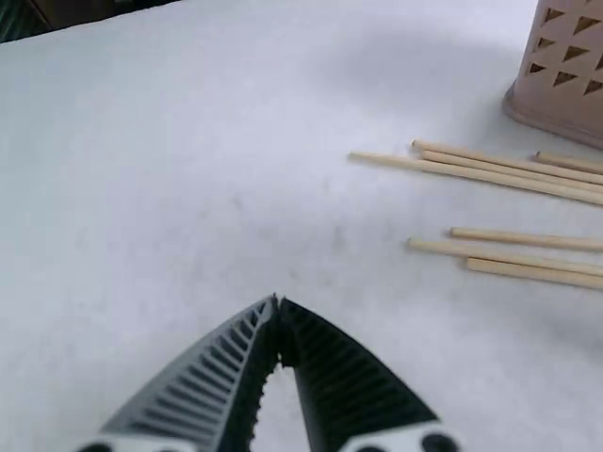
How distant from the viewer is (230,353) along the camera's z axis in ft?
0.351

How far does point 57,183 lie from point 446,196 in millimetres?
216

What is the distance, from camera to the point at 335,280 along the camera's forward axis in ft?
0.650

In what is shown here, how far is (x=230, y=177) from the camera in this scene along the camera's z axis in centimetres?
23.5

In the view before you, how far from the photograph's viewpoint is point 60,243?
22.8 centimetres

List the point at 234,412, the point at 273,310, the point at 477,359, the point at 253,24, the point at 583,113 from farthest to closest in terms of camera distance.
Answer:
the point at 253,24 > the point at 583,113 > the point at 477,359 > the point at 273,310 > the point at 234,412

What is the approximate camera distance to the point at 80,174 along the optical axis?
25.0cm

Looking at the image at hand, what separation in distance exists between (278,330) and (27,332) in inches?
5.71

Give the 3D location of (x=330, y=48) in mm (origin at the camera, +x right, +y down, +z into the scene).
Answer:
(24, -111, 277)

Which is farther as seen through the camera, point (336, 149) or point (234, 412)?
point (336, 149)

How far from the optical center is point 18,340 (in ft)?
0.668

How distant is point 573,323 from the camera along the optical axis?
17.7 cm

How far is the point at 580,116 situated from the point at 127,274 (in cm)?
24.4

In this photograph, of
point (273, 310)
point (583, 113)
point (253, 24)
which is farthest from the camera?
point (253, 24)

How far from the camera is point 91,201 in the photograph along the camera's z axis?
23.9cm

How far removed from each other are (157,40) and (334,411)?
0.293 metres

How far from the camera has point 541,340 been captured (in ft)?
0.576

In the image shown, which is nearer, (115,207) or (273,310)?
(273,310)

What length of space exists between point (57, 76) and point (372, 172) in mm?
233

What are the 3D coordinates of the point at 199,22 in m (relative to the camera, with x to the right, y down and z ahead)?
(-0.067, -0.143, 0.310)

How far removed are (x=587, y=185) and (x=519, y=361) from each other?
0.093m

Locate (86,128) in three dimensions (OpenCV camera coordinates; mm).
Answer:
(-129, -58, 269)

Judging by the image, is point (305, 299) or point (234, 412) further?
point (305, 299)
